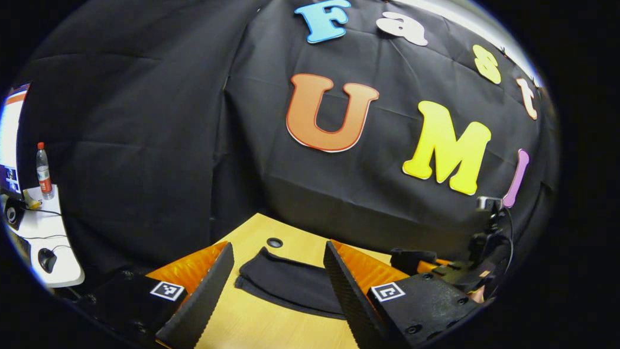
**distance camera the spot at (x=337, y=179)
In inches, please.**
24.7

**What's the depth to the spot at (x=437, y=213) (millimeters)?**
562

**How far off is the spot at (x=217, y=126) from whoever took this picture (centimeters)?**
64.7

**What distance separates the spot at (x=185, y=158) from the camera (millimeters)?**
581

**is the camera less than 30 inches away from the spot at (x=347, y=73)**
yes

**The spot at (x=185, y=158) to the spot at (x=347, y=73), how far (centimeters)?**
68.5

